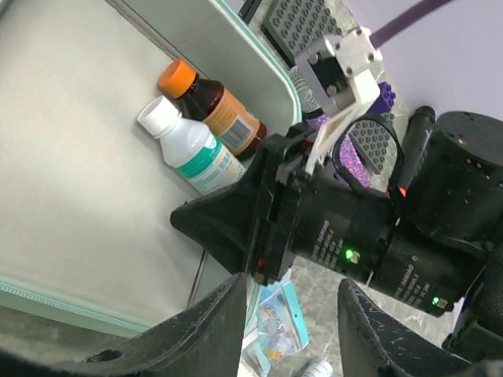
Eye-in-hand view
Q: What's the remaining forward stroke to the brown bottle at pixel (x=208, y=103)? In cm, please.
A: About 22.6 cm along the axis.
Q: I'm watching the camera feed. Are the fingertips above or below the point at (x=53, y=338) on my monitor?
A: In the photo, the fingertips are above the point at (x=53, y=338).
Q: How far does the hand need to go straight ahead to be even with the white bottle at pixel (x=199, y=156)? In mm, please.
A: Roughly 178 mm.
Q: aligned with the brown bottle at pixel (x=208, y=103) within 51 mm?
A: no
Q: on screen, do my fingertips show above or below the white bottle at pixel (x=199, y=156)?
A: In the photo, the fingertips are below the white bottle at pixel (x=199, y=156).
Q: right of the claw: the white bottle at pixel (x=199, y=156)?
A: no
